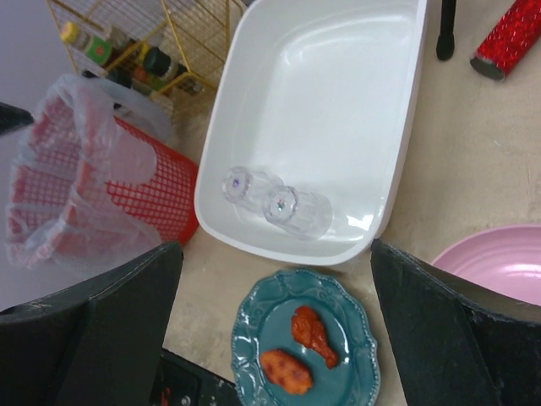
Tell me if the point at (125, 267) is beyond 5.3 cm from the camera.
yes
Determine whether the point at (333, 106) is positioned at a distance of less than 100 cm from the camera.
yes
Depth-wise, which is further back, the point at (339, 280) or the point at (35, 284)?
the point at (35, 284)
